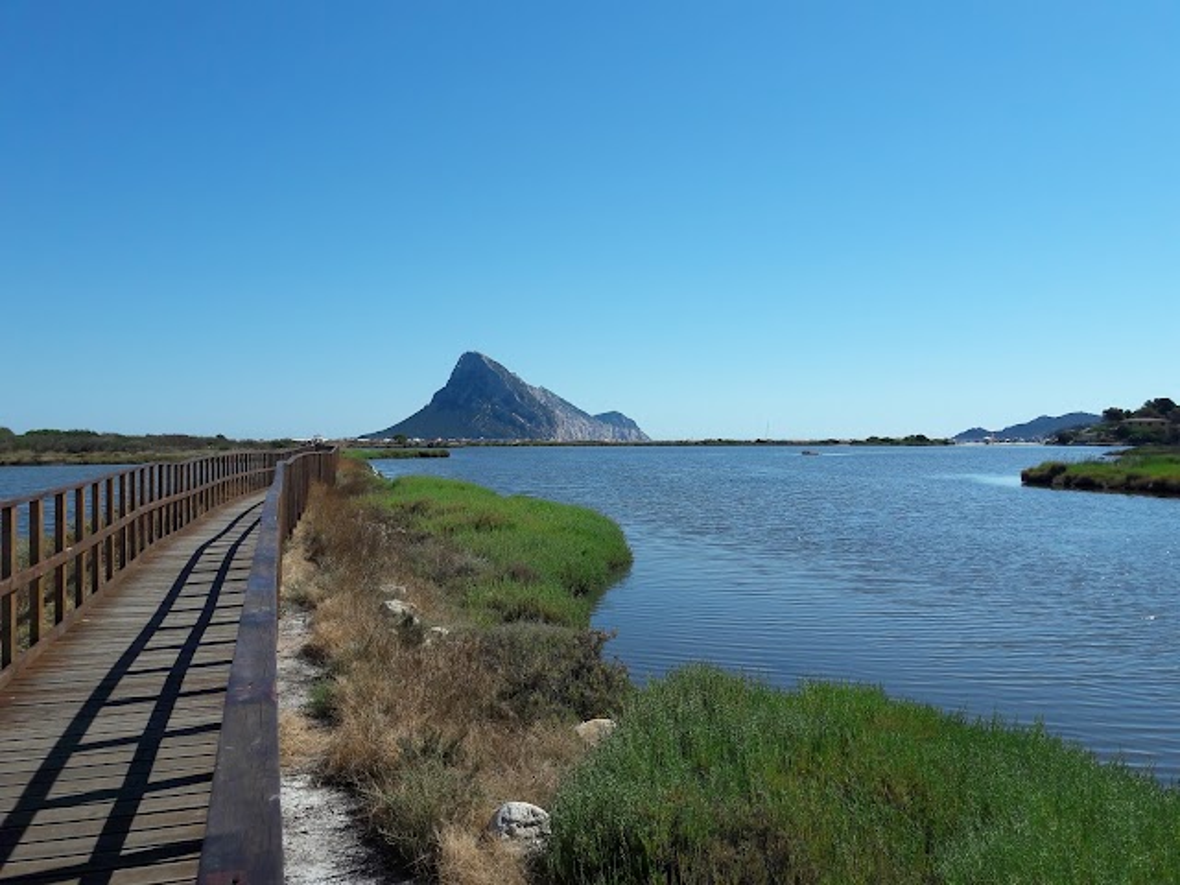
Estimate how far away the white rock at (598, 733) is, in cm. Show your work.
Edge pixels: (582, 741), (612, 719)
True size: about 32.4 cm
Size in pixels = sqrt((612 - 582)^2 + (741 - 719)^2) = 37 px
Focal length: about 1020 px
Depth = focal length * true size / size in pixels = 1020 * 32.4 / 37 = 893.2 cm
